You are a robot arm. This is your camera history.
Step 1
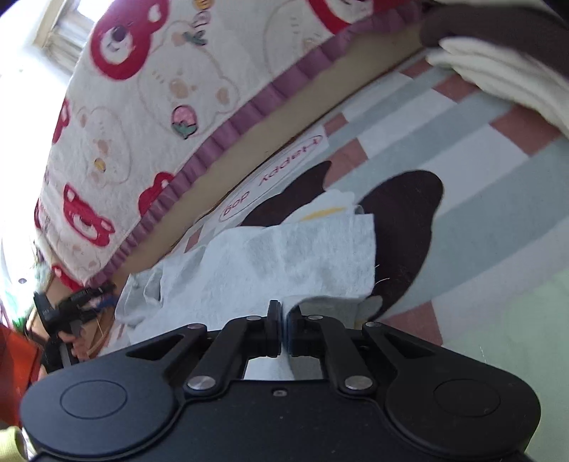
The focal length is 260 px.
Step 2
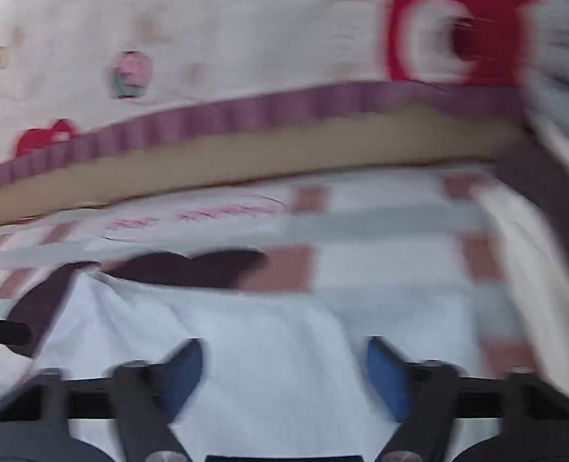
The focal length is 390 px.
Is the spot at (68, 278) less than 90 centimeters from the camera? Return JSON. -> {"result": true}
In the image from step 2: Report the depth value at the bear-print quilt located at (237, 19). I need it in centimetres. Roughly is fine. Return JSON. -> {"result_cm": 43}
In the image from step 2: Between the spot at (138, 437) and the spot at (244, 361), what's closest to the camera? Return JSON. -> {"result": "spot at (138, 437)"}
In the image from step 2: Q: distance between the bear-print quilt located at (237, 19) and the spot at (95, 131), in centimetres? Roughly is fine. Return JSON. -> {"result_cm": 27}
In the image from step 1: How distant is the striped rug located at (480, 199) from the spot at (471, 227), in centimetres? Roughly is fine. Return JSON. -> {"result_cm": 3}
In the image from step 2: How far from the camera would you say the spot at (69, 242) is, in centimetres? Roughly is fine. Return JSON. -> {"result_cm": 52}
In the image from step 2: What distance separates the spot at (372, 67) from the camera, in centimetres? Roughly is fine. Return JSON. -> {"result_cm": 45}
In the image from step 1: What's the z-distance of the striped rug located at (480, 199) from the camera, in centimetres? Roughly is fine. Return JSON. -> {"result_cm": 16}
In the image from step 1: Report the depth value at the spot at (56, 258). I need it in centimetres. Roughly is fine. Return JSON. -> {"result_cm": 82}
